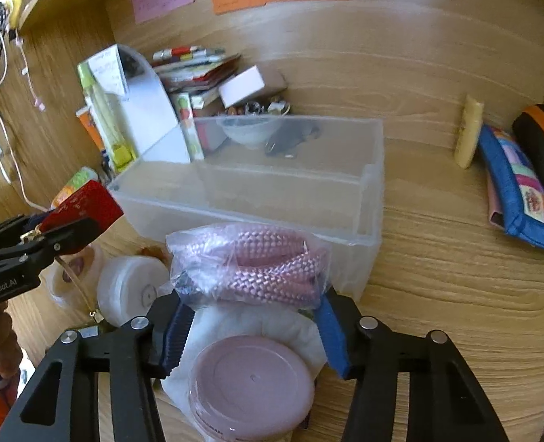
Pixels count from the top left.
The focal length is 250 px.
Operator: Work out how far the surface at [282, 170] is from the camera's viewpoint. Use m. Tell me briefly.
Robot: From the viewpoint of this photo, the surface at [282, 170] is 0.315 m away.
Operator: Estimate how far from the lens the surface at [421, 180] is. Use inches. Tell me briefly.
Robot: The surface at [421, 180] has a depth from the camera of 10.6 in.
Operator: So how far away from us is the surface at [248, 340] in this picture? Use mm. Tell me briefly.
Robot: The camera sees the surface at [248, 340] at a depth of 119 mm.
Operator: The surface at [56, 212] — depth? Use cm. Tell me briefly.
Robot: The distance from the camera to the surface at [56, 212] is 13.9 cm.
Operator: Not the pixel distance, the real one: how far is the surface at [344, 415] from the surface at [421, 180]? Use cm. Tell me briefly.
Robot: The straight-line distance between the surface at [344, 415] and the surface at [421, 180] is 26.7 cm.
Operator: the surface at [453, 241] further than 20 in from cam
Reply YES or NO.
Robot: NO
